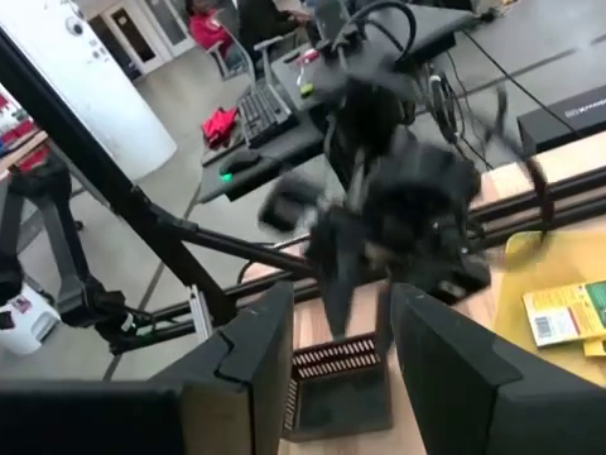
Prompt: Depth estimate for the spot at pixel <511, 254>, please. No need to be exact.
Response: About 20 in.

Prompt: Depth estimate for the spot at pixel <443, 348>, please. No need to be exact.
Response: About 3 in.

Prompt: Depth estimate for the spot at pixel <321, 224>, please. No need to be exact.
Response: About 11 in.

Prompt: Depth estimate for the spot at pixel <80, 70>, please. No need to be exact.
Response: About 148 in.

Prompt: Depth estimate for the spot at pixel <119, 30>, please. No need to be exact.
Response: About 191 in.

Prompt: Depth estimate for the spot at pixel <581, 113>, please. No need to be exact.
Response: About 68 in.

